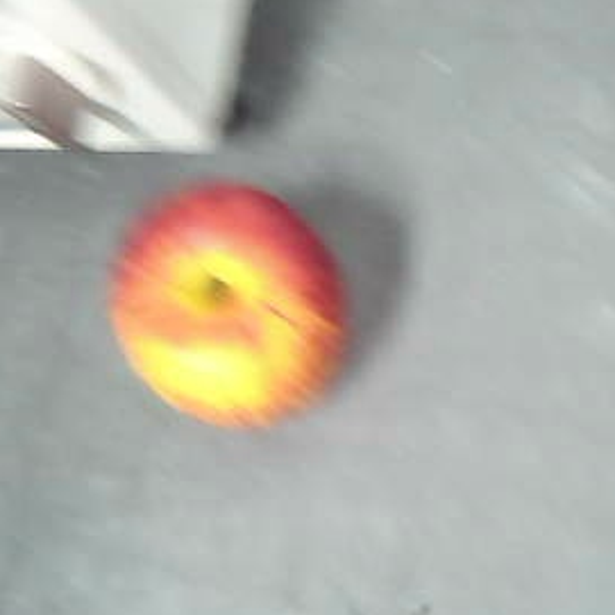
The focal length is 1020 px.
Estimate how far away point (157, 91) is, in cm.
32.2
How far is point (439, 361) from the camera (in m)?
0.353
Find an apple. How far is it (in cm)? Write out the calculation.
Location: (228, 298)
Edges: (173, 195), (283, 414)
Size in the image = sqrt((283 - 173)^2 + (414 - 195)^2) = 245 px
True size ≈ 7.6 cm
Depth = focal length * true size / size in the image = 1020 * 7.6 / 245 = 31.6 cm
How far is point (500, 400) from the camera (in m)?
0.344
